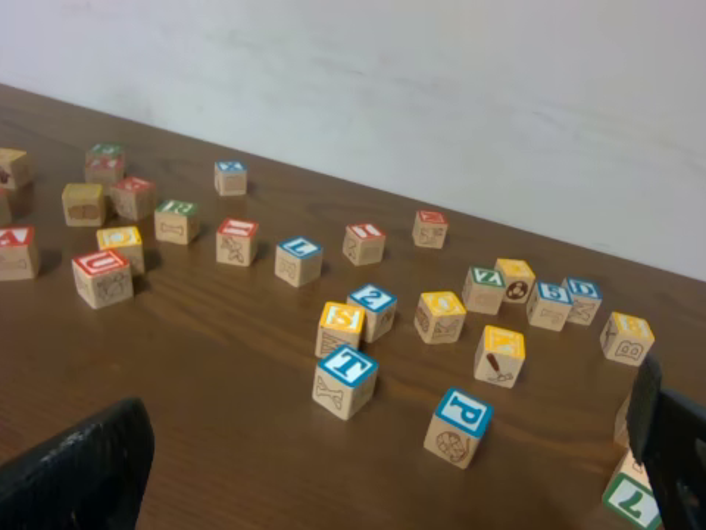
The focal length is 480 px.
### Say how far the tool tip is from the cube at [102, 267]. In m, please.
0.328 m

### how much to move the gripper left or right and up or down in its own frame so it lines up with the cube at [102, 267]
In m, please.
left: 0.209 m, down: 0.075 m

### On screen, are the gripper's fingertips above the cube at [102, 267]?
no

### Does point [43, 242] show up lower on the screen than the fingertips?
no

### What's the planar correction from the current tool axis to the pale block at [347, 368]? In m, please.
left: 0.026 m, down: 0.115 m

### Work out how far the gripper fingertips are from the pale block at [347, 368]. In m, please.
0.211 m

